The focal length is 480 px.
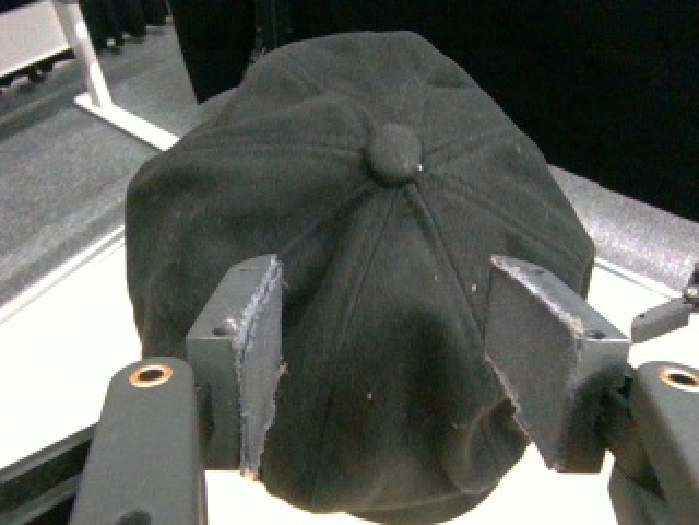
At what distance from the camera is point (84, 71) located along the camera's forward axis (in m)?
1.557

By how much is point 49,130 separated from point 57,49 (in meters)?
0.272

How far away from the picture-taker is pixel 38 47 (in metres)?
1.459

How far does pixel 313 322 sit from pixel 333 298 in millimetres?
11

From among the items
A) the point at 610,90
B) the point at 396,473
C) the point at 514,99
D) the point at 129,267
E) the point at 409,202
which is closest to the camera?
the point at 409,202

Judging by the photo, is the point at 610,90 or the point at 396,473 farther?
the point at 610,90

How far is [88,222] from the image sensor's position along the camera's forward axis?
53.28 inches

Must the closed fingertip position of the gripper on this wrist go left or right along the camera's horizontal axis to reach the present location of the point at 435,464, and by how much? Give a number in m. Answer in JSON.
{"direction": "right", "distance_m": 0.025}

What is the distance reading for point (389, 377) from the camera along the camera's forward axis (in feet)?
0.524

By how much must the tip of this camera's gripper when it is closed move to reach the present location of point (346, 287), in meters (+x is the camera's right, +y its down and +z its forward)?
(-0.009, 0.001, 0.045)

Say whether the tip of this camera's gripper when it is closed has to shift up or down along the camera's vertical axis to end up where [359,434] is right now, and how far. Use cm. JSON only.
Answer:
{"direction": "down", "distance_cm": 5.3}

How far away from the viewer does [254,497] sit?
12.73 inches

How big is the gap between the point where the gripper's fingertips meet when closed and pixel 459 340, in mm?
53

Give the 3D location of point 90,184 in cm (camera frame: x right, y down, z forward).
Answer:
(-80.4, -24.1, 145.6)

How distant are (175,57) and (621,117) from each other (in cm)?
170.1

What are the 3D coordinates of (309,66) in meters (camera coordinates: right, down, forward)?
(-0.017, -0.081, 0.197)

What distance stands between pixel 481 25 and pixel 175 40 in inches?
57.25

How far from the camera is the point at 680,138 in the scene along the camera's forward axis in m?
1.153

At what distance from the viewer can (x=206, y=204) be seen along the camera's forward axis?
0.557 feet

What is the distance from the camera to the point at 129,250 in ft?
0.662

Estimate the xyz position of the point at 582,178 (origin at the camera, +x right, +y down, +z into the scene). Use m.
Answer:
(0.684, -0.247, 1.399)

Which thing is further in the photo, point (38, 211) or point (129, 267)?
point (38, 211)

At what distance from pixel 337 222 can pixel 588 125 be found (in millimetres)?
1316

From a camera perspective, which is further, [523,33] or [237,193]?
[523,33]

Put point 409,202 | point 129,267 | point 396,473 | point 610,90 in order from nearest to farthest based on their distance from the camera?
1. point 409,202
2. point 396,473
3. point 129,267
4. point 610,90

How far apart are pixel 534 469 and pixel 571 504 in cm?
3.2

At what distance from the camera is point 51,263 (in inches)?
49.20
